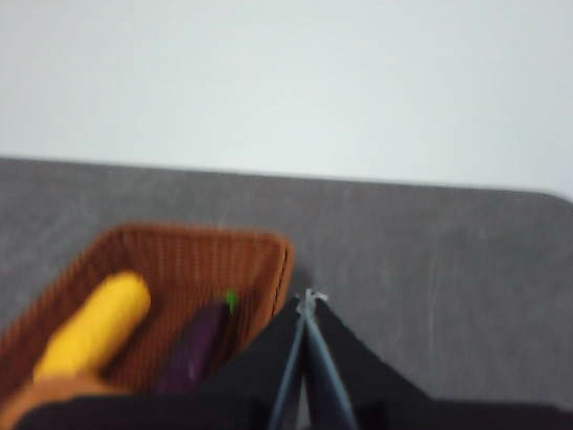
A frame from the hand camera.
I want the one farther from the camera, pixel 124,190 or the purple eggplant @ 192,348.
pixel 124,190
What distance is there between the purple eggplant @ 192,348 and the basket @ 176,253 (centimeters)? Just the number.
15.3
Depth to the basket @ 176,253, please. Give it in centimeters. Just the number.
49.6
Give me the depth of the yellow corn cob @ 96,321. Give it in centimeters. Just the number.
38.0
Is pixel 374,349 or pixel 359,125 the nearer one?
pixel 374,349
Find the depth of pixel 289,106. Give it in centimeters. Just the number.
74.0
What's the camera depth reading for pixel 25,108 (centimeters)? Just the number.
77.8
